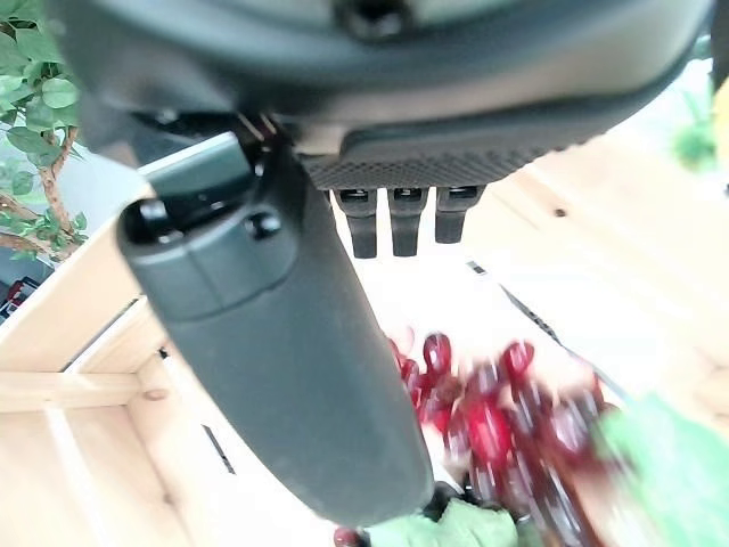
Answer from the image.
[INFO] estimated depth of pixel (329, 252): 63 millimetres
[INFO] direct distance pixel (652, 320)–pixel (581, 497): 118 millimetres
[INFO] pixel (270, 354) depth estimate: 60 millimetres
